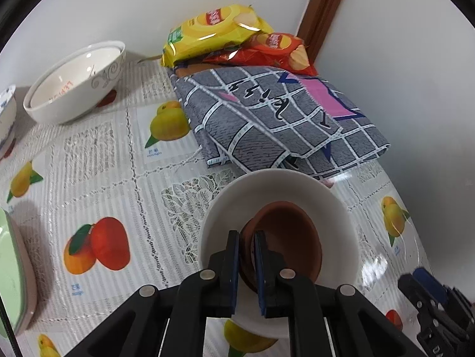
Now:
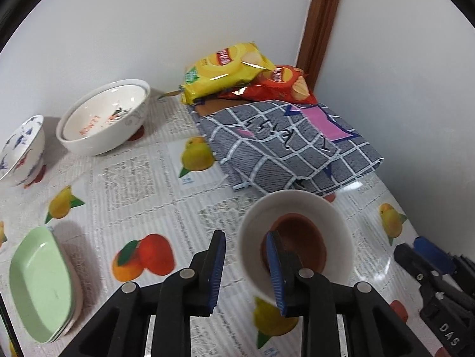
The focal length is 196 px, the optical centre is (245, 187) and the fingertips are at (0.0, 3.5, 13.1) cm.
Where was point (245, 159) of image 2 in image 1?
[224, 126]
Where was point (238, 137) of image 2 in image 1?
[218, 100]
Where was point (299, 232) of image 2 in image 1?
[288, 226]
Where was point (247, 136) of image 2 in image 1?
[229, 101]
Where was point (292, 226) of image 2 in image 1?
[279, 219]
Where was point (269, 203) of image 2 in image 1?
[251, 185]
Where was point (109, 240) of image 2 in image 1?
[62, 222]
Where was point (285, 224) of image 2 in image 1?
[272, 216]
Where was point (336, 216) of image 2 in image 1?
[335, 205]
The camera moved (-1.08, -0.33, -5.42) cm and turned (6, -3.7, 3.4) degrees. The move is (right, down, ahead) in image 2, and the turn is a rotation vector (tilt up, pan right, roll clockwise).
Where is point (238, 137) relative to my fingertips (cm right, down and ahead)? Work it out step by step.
Same point in image 1: (218, 100)
Lens distortion: too large to triangulate
Depth ≈ 24.6 cm
Right of the camera = (x - centre x) · depth / focal length = (238 - 245) · 24.6 / 196 = -0.9 cm
Down from the camera = (y - centre y) · depth / focal length = (137 - 187) · 24.6 / 196 = -6.3 cm
From the fingertips = (right, down, depth) - fingertips = (-0.9, -6.3, 24.6) - (0.0, 3.5, 13.1) = (-0.9, -9.8, 11.5) cm
If I closed now, would that point be between the fingertips? no
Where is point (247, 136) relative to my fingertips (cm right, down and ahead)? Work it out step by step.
Same point in image 1: (229, 101)
Lens distortion: too large to triangulate
Depth ≈ 26.5 cm
Right of the camera = (x - centre x) · depth / focal length = (247 - 245) · 26.5 / 196 = 0.3 cm
Down from the camera = (y - centre y) · depth / focal length = (136 - 187) · 26.5 / 196 = -6.9 cm
From the fingertips = (right, down, depth) - fingertips = (0.3, -6.9, 26.5) - (0.0, 3.5, 13.1) = (0.3, -10.4, 13.4) cm
If I closed now, would that point be between the fingertips? no
